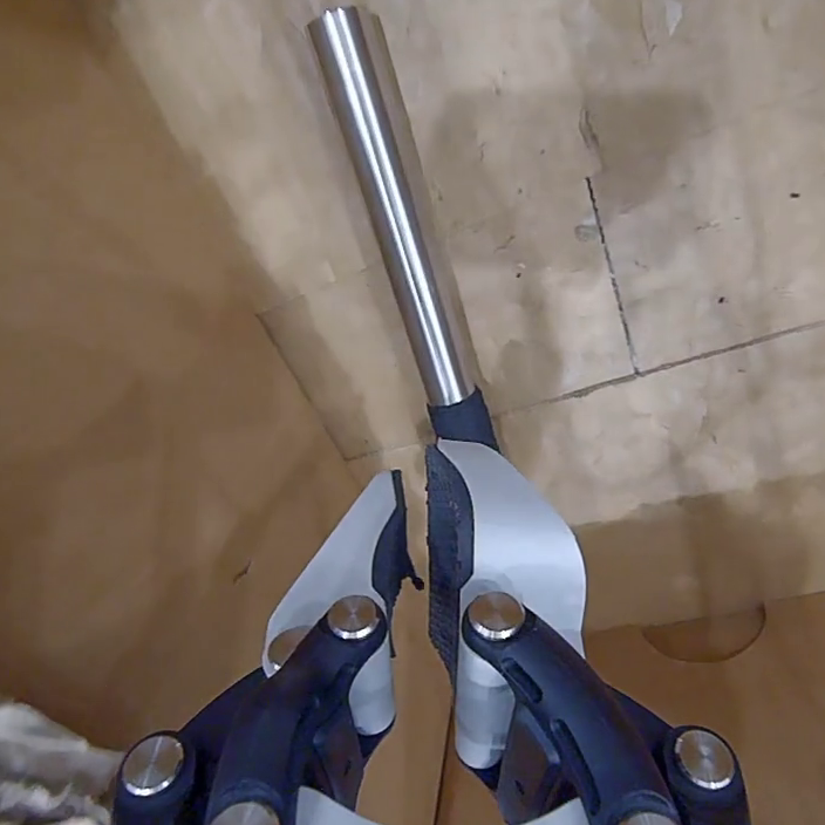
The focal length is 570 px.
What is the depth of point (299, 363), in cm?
19.2
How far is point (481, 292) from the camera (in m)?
0.170
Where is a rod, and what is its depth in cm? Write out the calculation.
Location: (389, 199)
Opposite edges: (369, 214), (426, 196)
Size in the image = sqrt((426 - 369)^2 + (214 - 196)^2) = 60 px
Real size: about 1.6 cm
Depth = focal length * real size / size in the image = 570 * 1.6 / 60 = 15.2 cm
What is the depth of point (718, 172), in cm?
14.3
